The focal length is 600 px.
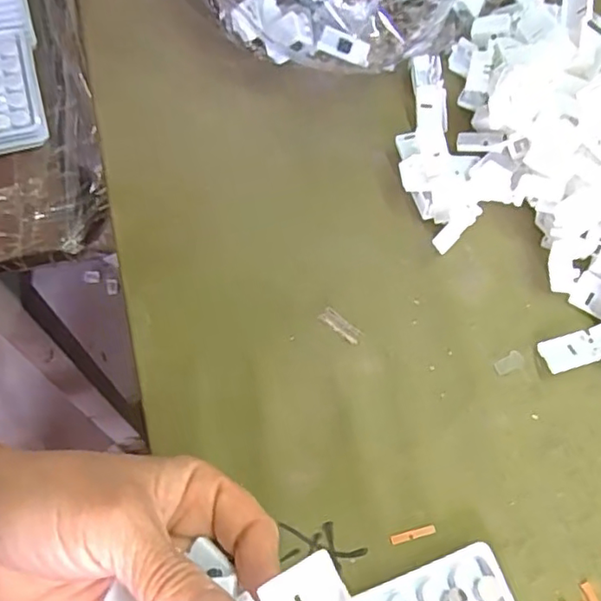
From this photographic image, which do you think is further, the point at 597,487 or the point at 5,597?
the point at 597,487

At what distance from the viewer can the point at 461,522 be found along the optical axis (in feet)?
0.902

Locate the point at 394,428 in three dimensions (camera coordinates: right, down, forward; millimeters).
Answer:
(47, 63, 293)

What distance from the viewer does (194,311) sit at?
12.63 inches

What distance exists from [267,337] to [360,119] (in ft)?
0.520

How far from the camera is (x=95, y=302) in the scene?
1.172m

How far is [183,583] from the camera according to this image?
0.201 meters

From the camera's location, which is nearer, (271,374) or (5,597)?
(5,597)

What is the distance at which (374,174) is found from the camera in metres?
0.364

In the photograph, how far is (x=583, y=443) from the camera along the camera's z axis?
292 mm

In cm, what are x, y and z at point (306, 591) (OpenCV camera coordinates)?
(0.2, 10.0, 20.2)

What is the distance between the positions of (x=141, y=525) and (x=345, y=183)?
23.0 centimetres

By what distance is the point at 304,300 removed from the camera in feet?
1.073

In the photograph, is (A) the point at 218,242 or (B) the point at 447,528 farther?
(A) the point at 218,242

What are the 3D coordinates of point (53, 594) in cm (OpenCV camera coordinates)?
(-9.2, 11.0, 22.6)

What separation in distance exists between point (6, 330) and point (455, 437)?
441mm

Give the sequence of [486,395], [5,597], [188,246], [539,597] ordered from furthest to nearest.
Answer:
[188,246] → [486,395] → [539,597] → [5,597]

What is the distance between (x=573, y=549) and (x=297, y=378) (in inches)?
6.10

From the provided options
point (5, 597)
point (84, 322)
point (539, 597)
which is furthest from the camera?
point (84, 322)

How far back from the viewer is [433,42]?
1.310 ft

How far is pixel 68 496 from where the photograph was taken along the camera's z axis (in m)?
0.213

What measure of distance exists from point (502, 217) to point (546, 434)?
5.02 inches
